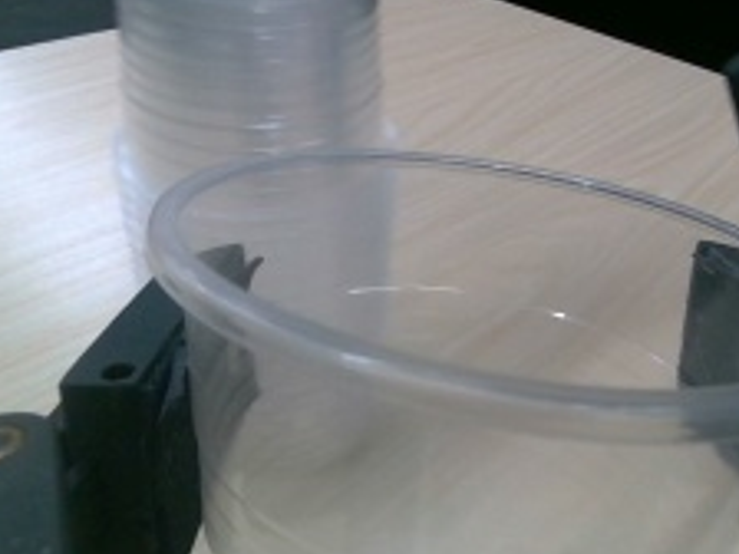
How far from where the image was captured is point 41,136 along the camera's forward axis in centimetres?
36.9

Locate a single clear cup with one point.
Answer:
(493, 397)

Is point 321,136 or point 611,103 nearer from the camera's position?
point 321,136

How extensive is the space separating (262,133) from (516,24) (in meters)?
0.458

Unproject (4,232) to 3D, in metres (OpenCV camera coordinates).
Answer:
(-0.151, -0.019, 0.303)

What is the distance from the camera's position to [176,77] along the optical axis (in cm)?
14.8

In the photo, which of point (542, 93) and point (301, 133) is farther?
point (542, 93)

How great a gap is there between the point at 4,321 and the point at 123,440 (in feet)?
0.708

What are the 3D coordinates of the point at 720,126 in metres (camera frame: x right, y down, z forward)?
(0.214, -0.092, 0.423)

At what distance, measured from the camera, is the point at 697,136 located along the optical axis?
410 millimetres

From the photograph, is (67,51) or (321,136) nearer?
(321,136)

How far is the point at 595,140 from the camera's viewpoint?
400mm

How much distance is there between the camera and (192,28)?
0.466ft

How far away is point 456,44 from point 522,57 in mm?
50

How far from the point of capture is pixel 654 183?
0.362 meters

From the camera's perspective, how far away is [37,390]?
0.774 feet

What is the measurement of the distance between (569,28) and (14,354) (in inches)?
18.44

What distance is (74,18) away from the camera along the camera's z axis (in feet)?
3.735
